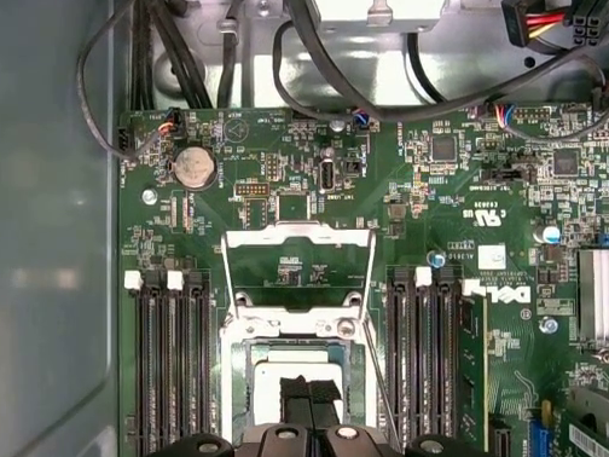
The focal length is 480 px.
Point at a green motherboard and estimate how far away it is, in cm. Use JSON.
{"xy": [458, 225], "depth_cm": 23.2}
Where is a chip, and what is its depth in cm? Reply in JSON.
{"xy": [442, 145], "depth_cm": 23.4}
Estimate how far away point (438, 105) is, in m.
0.227
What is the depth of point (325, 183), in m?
0.226
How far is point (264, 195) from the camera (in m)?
0.239
